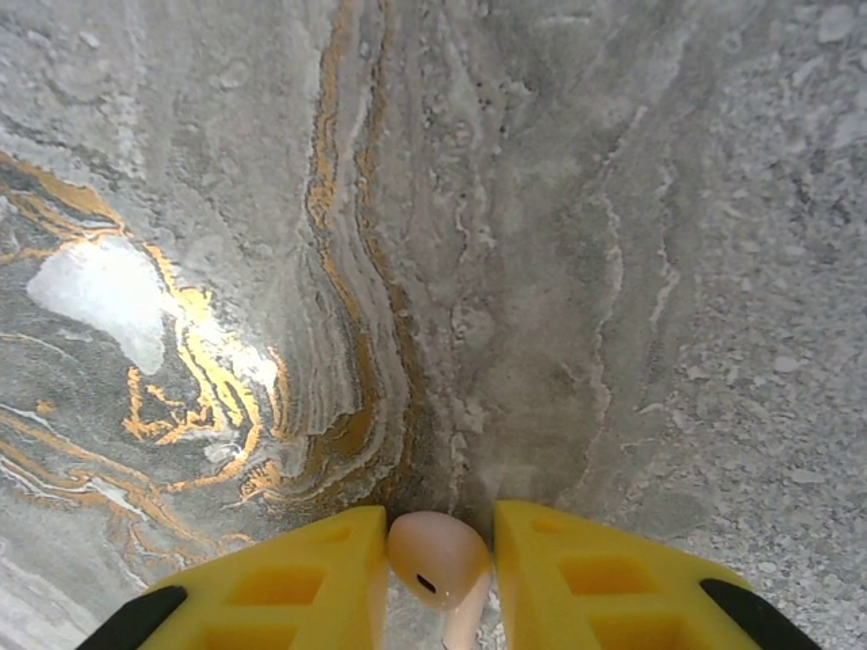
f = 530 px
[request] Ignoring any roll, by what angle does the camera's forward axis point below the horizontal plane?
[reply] About 67°.
